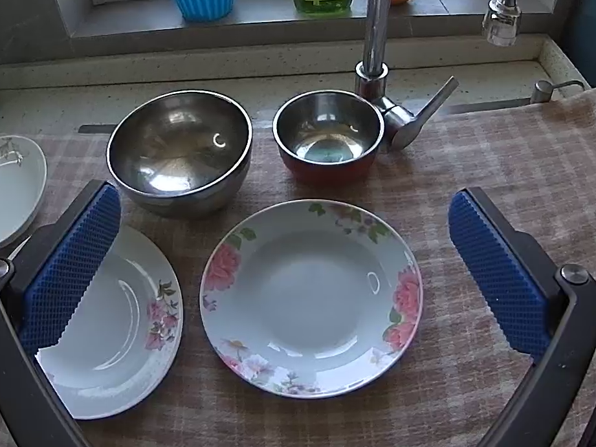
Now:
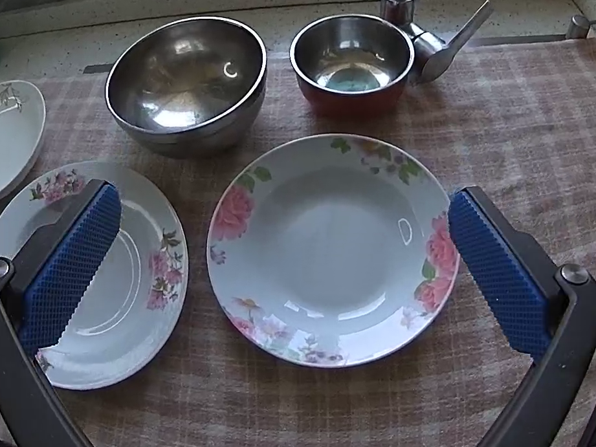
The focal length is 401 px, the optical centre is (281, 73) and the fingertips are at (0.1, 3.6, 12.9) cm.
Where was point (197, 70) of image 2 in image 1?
[188, 139]
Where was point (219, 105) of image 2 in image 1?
[209, 172]
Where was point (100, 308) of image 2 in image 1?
[102, 347]
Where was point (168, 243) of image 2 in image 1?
[164, 292]
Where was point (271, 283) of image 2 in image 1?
[256, 327]
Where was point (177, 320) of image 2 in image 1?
[173, 359]
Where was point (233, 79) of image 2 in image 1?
[221, 148]
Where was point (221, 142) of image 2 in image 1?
[211, 206]
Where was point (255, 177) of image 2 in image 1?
[242, 236]
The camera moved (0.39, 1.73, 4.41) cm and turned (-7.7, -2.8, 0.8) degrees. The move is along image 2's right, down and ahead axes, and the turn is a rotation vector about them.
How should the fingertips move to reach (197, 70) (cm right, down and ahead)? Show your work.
Same point in image 1: (188, 139)
Lens distortion: too large to triangulate
Depth by eye ≈ 37.2 cm
Right of the camera ≈ -8.0 cm
Down from the camera ≈ -0.2 cm
Offset = (right, down, depth) − fingertips = (-8.0, -0.2, 37.2) − (0.1, 3.6, 12.9) = (-8.1, -3.8, 24.3) cm
Is that point where the fingertips would close? no
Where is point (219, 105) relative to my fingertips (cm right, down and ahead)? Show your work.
Same point in image 1: (209, 172)
Lens distortion: too large to triangulate
Depth by eye ≈ 34.8 cm
Right of the camera = (x − centre x) × depth / focal length = (219 − 281) × 34.8 / 401 = -5.4 cm
Down from the camera = (y − centre y) × depth / focal length = (105 − 73) × 34.8 / 401 = 2.8 cm
Offset = (right, down, depth) − fingertips = (-5.4, 2.8, 34.8) − (0.1, 3.6, 12.9) = (-5.5, -0.8, 21.9) cm
Is that point where the fingertips would close? no
